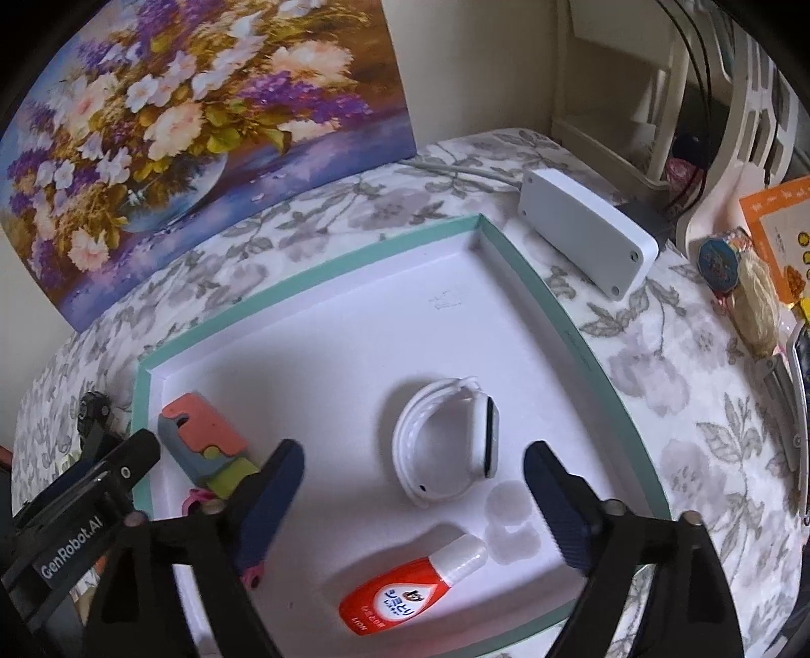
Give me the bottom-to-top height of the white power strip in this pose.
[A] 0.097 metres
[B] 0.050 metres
B
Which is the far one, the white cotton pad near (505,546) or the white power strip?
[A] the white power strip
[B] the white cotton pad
A
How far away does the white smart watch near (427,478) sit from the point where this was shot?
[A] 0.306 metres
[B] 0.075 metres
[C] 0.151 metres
C
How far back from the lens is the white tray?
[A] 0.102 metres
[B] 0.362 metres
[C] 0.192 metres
C
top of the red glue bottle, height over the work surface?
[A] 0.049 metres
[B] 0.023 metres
B
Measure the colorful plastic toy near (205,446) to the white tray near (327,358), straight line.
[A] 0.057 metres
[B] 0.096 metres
B
